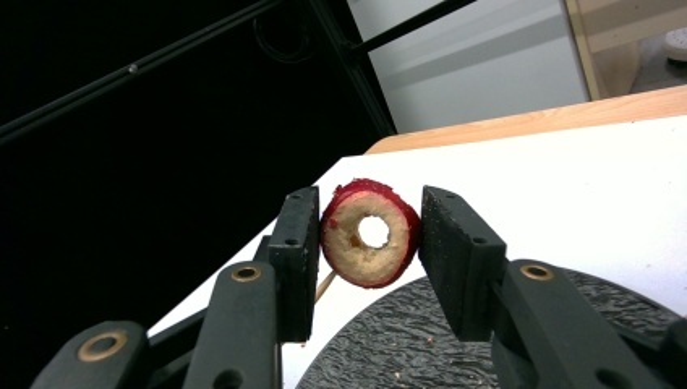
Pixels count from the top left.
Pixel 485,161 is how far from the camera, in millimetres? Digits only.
369
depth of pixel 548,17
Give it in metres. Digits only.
1.165
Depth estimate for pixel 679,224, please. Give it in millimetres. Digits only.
200
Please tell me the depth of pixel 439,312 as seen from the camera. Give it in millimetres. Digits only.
216
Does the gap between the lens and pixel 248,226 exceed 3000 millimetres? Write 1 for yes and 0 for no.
0
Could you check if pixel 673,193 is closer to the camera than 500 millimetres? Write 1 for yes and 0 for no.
1
